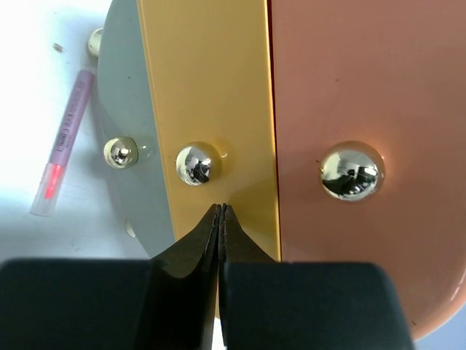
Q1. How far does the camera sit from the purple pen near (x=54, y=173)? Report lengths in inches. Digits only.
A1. 8.4

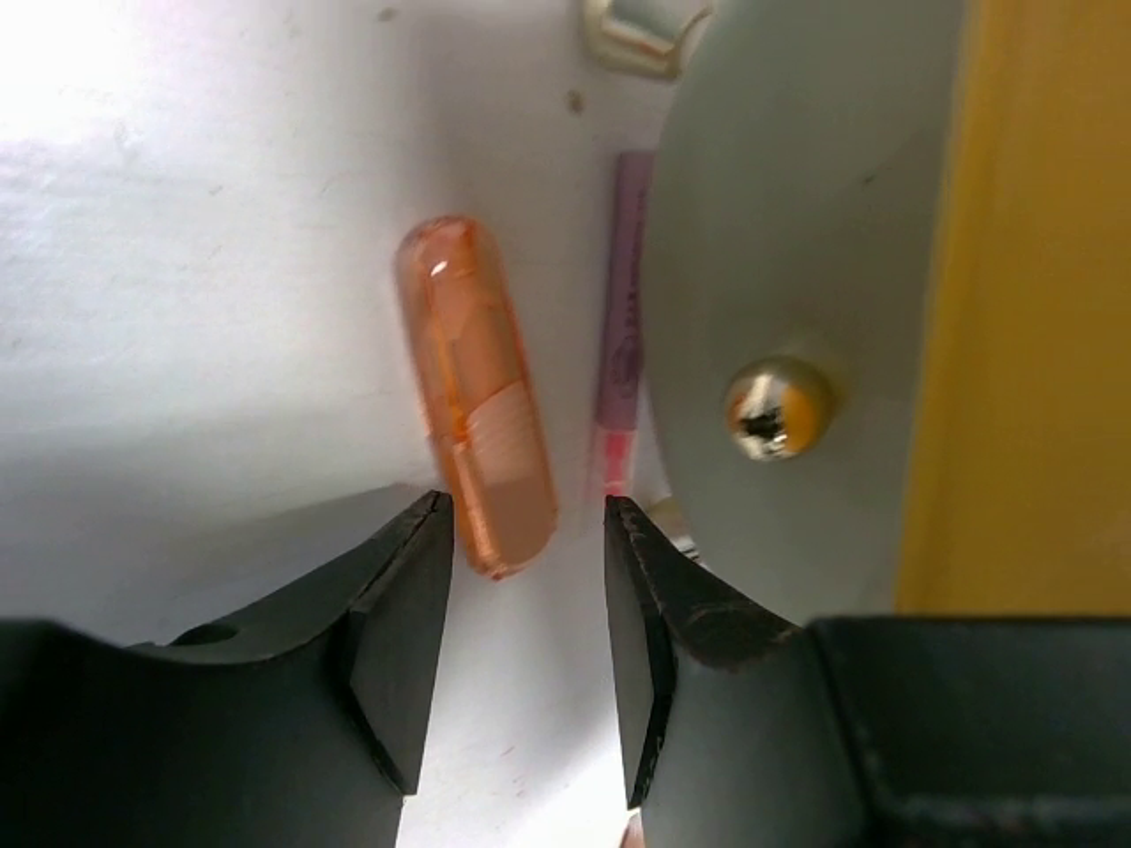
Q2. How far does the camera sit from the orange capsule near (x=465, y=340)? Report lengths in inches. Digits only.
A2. 5.6

